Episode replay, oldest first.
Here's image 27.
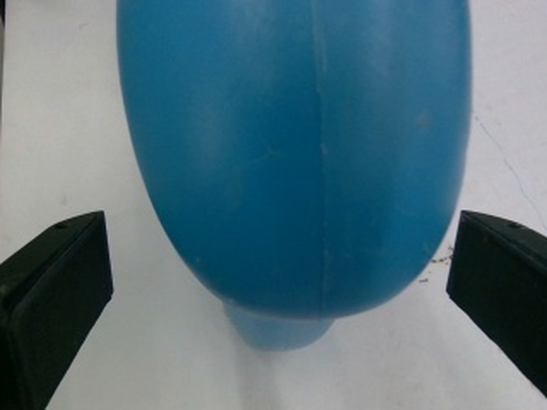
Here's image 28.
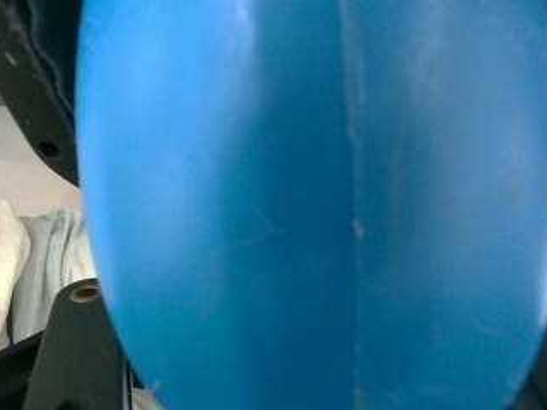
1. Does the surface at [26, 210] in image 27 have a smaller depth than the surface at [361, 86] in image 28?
no
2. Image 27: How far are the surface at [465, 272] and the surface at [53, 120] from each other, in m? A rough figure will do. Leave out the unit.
0.25
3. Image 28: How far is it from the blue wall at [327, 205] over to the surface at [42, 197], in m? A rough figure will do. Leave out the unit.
1.26
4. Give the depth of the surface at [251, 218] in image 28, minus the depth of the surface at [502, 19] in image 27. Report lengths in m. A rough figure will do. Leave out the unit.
-0.23
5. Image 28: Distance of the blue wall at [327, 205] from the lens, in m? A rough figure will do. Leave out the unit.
0.05
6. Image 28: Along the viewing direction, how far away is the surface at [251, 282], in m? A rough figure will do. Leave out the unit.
0.05
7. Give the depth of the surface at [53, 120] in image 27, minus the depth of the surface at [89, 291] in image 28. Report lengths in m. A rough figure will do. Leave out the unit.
0.16
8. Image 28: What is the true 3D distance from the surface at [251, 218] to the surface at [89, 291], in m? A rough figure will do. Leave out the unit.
0.05
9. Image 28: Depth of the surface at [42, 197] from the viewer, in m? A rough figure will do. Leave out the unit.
1.08
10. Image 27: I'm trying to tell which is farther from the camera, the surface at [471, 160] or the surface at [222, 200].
surface at [471, 160]
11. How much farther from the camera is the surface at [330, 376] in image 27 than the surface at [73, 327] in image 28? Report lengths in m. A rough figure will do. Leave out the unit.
0.11
